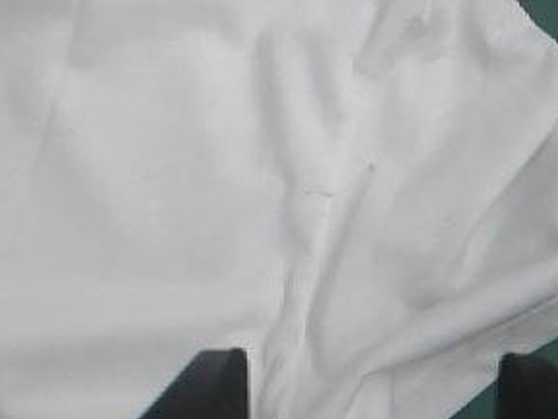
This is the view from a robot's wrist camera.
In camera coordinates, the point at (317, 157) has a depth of 36.6 cm.
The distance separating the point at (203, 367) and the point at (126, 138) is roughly 27.1 cm.
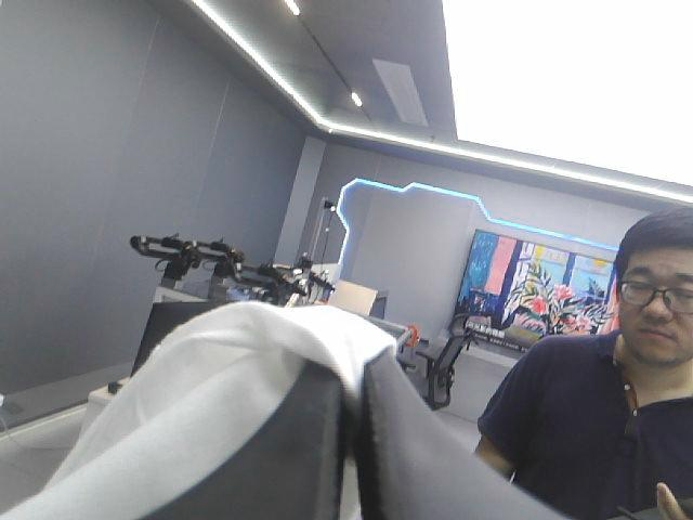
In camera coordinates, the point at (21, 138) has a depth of 252.0 cm.
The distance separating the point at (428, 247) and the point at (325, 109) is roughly 177.4 cm.
